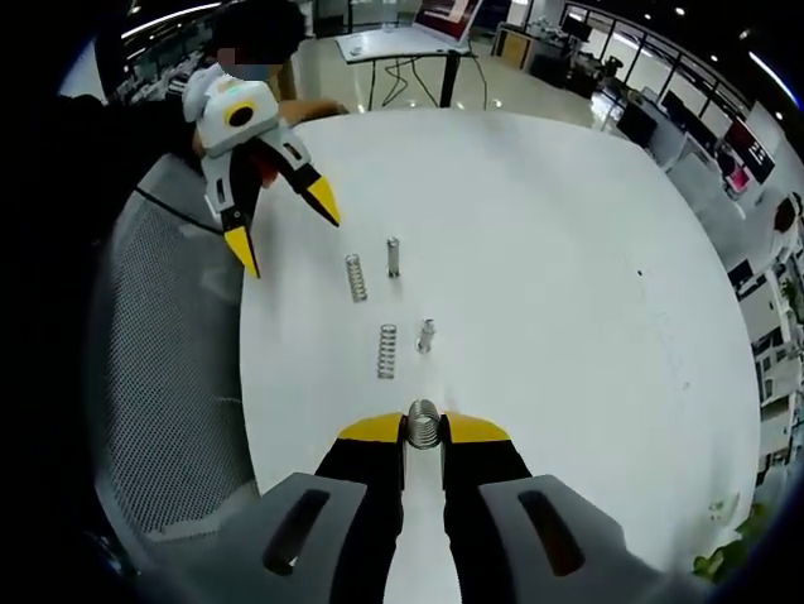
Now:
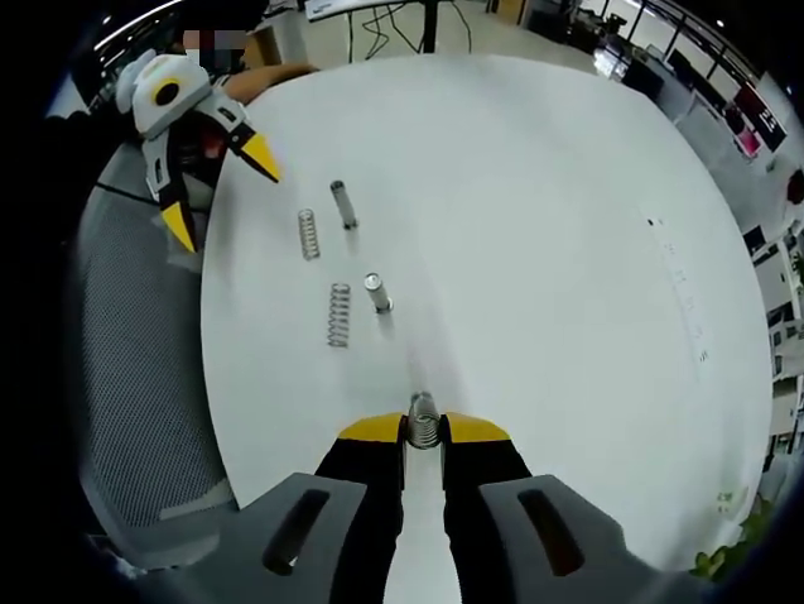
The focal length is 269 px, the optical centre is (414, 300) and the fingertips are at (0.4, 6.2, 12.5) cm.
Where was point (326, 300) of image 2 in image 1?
[375, 338]
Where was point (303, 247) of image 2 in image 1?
[352, 289]
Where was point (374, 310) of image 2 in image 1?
[419, 348]
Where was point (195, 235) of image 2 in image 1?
[255, 263]
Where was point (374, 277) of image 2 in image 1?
[432, 323]
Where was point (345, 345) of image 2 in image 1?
[391, 377]
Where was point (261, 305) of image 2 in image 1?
[310, 338]
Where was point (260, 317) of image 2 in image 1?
[308, 349]
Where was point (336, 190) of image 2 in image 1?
[391, 245]
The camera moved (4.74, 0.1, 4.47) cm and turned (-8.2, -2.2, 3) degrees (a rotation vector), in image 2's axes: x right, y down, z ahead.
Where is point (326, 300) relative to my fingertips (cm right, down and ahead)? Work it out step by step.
Same point in image 1: (375, 338)
Lens distortion: small
Corrected for the turn = (375, 338) rotated by (8.2, 2.2, -3) degrees = (387, 301)
Parallax in x = 387 - 326 = 61 px
Pixels from centre = 387 - 414 = -27 px
Depth = (focal length * move right - pixels from centre * move ahead) / parallax = (269 * 4.74 - (-27) * 4.47) / 61 = (1275.06 - (-120.69)) / 61 = 1395.75 / 61 = 22.9 cm
Right of the camera: about -7.9 cm
Down from the camera: about 0.0 cm
Offset = (right, down, depth) - fingertips = (-7.9, 0.0, 22.9) - (0.4, 6.2, 12.5) = (-8.3, -6.2, 10.4) cm
Between the fingers? no
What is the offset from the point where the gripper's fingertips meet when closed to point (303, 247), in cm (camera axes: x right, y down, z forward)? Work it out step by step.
Same point in image 1: (352, 289)
Lens distortion: too large to triangulate
Depth: about 23.7 cm
Right of the camera: about -10.6 cm
Down from the camera: about -5.1 cm
Offset = (right, down, depth) - fingertips = (-10.6, -5.1, 23.7) - (0.4, 6.2, 12.5) = (-11.0, -11.3, 11.2) cm
Between the fingers? no
